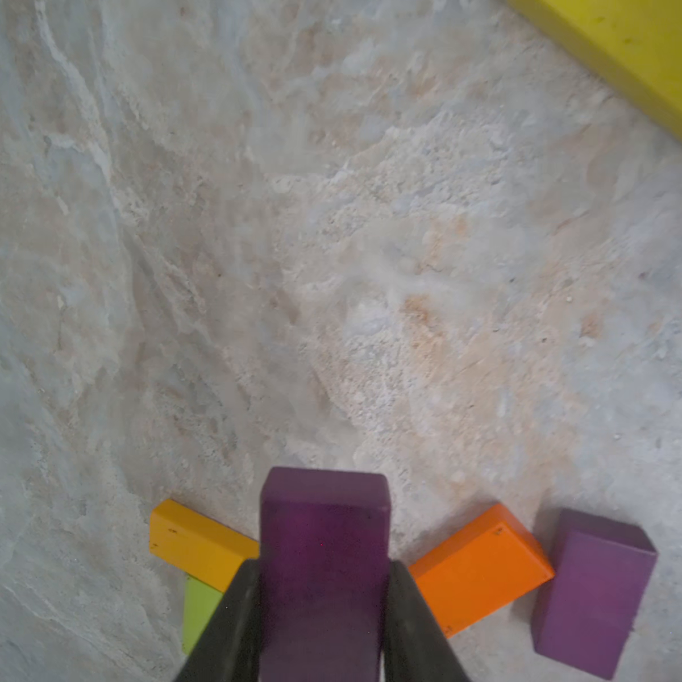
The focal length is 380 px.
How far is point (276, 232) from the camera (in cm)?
17.1
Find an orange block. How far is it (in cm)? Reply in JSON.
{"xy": [489, 564], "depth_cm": 15.8}
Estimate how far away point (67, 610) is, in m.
0.303
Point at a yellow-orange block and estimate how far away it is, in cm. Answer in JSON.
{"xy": [193, 541], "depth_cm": 21.5}
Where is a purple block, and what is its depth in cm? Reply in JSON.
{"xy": [322, 510], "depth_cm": 7.8}
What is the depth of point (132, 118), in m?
0.182
